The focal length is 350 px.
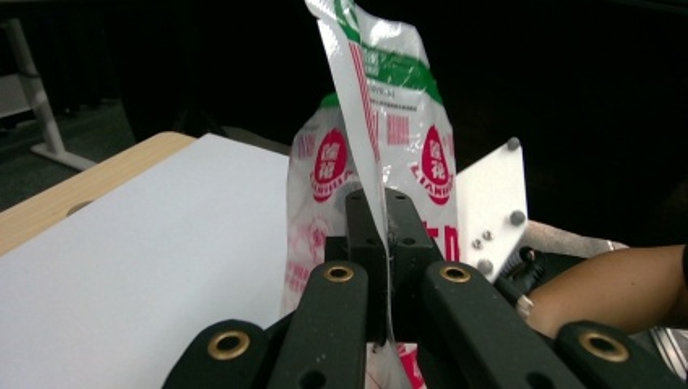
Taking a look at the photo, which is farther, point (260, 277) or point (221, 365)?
point (260, 277)

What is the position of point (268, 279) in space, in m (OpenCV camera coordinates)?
(-0.086, 0.097, 0.402)

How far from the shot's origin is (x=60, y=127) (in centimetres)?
193.1

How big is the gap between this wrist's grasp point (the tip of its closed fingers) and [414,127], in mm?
46

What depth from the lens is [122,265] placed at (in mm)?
388

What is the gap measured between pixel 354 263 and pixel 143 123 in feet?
5.774

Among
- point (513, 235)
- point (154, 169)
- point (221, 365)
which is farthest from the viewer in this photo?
point (154, 169)

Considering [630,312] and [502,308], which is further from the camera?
[630,312]

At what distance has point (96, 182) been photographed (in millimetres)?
532

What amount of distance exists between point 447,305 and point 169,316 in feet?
1.169

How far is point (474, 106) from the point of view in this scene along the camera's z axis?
50.89 inches

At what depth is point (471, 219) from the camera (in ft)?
0.569

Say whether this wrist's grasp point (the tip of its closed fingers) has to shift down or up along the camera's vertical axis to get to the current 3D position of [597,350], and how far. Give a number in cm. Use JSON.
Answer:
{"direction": "down", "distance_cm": 1.7}

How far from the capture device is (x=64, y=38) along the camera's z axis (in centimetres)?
188.5

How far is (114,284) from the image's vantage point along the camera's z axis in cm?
36.7

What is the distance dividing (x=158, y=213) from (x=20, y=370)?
0.694ft

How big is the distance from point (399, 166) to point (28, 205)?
1.847 ft

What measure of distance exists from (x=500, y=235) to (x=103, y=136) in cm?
226.2

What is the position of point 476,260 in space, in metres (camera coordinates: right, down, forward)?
(0.060, 0.030, 0.159)

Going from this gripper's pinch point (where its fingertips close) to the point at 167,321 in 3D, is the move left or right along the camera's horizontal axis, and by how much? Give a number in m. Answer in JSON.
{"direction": "left", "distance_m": 0.182}

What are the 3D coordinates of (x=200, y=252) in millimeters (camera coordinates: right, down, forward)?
(-172, 69, 420)

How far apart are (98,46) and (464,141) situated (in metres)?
2.137

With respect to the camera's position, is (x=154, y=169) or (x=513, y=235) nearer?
(x=513, y=235)

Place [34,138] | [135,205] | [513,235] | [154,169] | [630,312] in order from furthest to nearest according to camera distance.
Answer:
[34,138] → [154,169] → [135,205] → [630,312] → [513,235]

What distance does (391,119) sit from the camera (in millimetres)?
136

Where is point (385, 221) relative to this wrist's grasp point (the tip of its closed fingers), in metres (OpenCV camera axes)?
(0.001, -0.001, -0.023)

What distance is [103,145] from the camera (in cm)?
184.9
